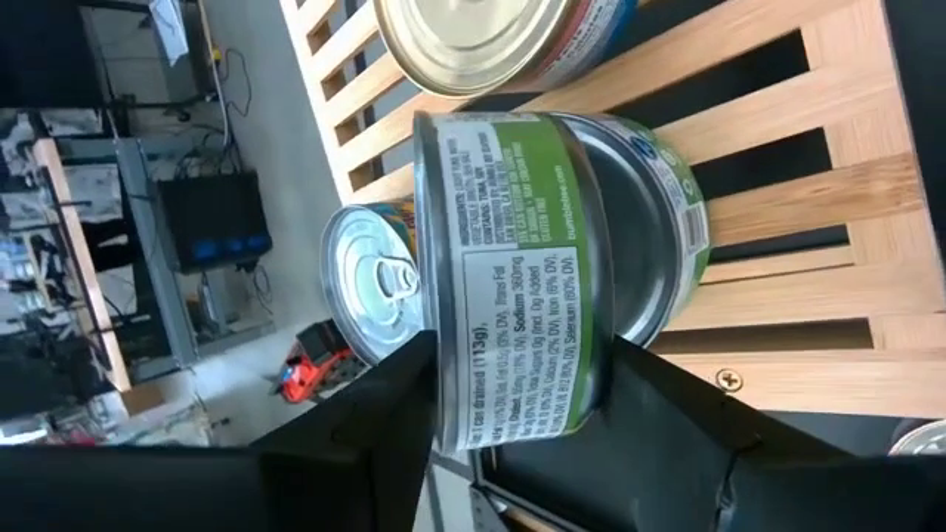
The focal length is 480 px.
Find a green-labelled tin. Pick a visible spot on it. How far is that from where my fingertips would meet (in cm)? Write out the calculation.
Where the fingertips would meet: pixel (521, 354), depth ≈ 11.0 cm
Green-labelled tin: pixel (555, 281), depth ≈ 9.3 cm
Ahead = object depth − fingertip depth = 9.3 − 11.0 = -1.7 cm
Right of the fingertips ≈ 0.5 cm
Down from the fingertips ≈ -1.7 cm
Straight-line distance = √(ahead² + right² + down²) = √((-1.7)² + 0.5² + (-1.7)²) = 2.5 cm
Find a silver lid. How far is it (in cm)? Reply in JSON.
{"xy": [376, 281], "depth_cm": 23.1}
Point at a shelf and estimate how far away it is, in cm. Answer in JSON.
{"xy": [769, 222], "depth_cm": 14.0}
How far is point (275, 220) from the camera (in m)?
2.520
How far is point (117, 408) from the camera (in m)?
3.559
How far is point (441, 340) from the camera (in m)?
0.091
